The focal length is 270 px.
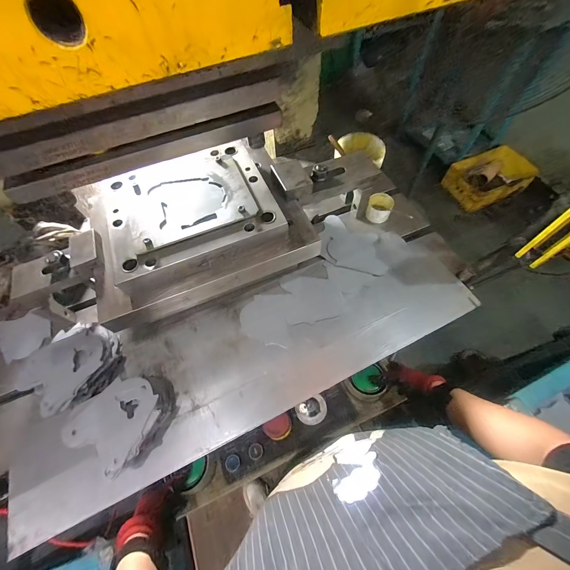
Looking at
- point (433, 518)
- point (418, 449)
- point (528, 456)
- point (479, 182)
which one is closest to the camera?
point (433, 518)

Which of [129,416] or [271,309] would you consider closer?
[129,416]

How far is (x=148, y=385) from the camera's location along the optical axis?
0.514 m

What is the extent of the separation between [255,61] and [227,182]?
12.31 inches

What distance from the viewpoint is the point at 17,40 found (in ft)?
0.493

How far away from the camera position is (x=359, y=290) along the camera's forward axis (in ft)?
2.134

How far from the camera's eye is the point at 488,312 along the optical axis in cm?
155.7

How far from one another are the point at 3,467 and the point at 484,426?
852mm

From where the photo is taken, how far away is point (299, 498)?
0.882 ft

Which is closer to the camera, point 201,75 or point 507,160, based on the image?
point 201,75

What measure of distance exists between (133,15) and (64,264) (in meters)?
0.537

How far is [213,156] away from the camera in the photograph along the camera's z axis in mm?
613

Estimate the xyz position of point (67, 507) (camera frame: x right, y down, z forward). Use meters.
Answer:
(-0.389, 0.397, 0.490)

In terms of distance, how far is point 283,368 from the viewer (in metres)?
0.586

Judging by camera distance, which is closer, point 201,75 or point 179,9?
point 179,9

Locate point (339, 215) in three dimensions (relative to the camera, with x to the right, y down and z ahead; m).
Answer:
(0.151, -0.193, 0.763)

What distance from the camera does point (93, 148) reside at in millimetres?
293

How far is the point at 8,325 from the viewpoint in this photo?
643mm

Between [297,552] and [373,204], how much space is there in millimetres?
747

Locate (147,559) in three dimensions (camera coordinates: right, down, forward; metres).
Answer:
(-0.195, 0.390, 0.389)

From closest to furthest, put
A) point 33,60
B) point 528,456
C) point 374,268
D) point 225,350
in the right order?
point 33,60, point 528,456, point 225,350, point 374,268

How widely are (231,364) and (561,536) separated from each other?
504mm

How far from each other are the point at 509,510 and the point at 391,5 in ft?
1.232
